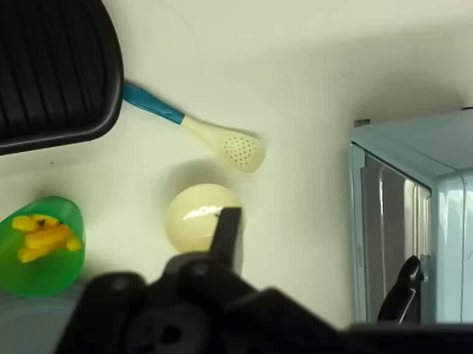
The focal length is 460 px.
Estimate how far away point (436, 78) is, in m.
0.50
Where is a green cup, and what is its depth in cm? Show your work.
Pixel: (37, 279)
Endpoints: (34, 201), (34, 296)
Span in the image = 296 - 201 = 95 px
True span: about 8.1 cm
Distance from the camera = focal length * true span / span in the image = 460 * 8.1 / 95 = 39.2 cm
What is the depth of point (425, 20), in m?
0.48
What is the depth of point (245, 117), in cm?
46.3
